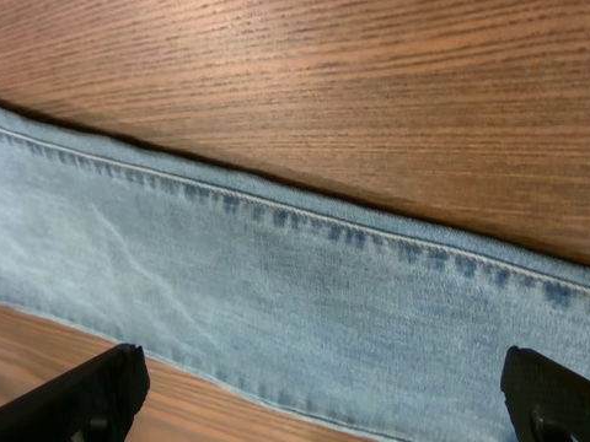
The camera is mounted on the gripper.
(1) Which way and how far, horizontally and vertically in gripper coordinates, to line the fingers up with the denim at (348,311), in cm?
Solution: right by 1.2 centimetres and down by 5.4 centimetres
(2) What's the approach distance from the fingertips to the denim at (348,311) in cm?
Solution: 9.2 centimetres
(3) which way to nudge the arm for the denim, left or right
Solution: right
